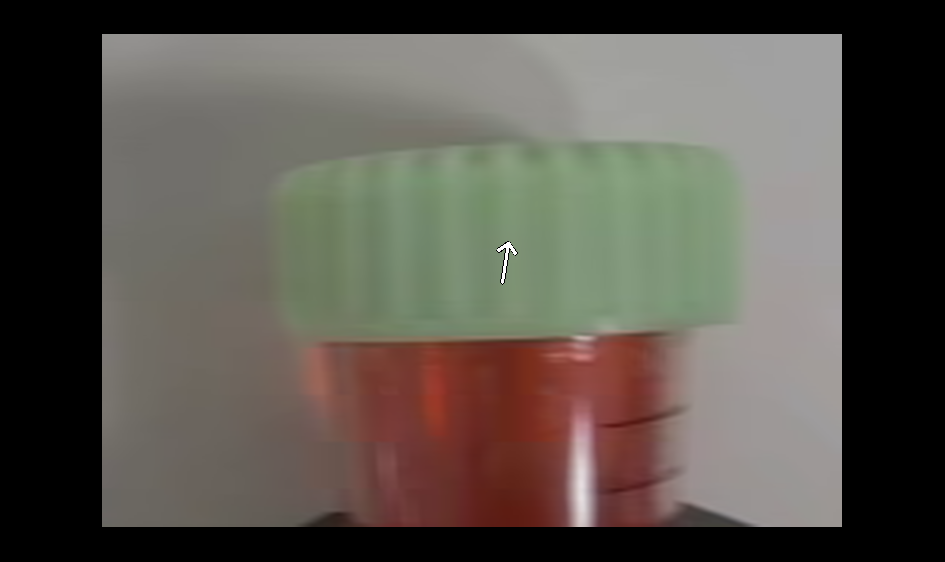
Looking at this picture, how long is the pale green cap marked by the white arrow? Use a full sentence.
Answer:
Tip to tip, the pale green cap marked by the white arrow measures about 4cm.
